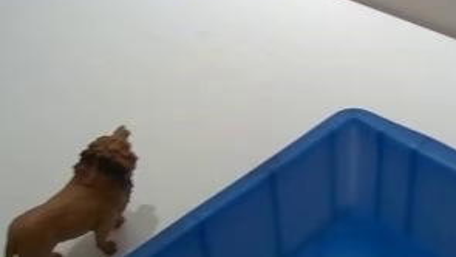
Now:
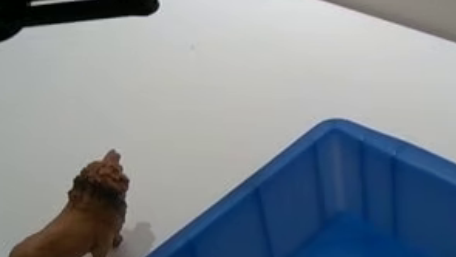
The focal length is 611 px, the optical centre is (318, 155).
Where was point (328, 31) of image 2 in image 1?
[343, 26]
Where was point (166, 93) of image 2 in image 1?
[175, 77]
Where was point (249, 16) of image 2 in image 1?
[263, 5]
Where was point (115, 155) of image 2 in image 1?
[124, 131]
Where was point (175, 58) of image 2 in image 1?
[186, 42]
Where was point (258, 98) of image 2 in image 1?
[270, 87]
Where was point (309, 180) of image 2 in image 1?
[324, 170]
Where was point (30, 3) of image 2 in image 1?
out of view
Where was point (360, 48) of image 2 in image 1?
[376, 45]
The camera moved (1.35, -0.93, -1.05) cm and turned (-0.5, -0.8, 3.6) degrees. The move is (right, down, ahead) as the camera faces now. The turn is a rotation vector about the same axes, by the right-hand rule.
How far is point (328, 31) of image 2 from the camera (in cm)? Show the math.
In image 1: (343, 26)
Lens distortion: small
Without the rotation = (343, 26) rotated by (0.5, 0.8, -3.6) degrees = (343, 19)
Parallax in x = 343 - 328 = 15 px
Pixels from centre = 343 - 318 = 25 px
Depth = (focal length * move right - pixels from centre * move ahead) / parallax = (611 * 1.35 - 25 * (-1.05)) / 15 = (824.85 - (-26.25)) / 15 = 851.1 / 15 = 56.7 cm
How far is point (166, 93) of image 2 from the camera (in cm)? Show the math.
In image 1: (175, 77)
Lens distortion: small
Without the rotation = (175, 77) rotated by (0.5, 0.8, -3.6) degrees = (179, 81)
Parallax in x = 179 - 166 = 13 px
Pixels from centre = 179 - 318 = -139 px
Depth = (focal length * move right - pixels from centre * move ahead) / parallax = (611 * 1.35 - (-139) * (-1.05)) / 13 = (824.85 - 145.95) / 13 = 678.9 / 13 = 52.2 cm
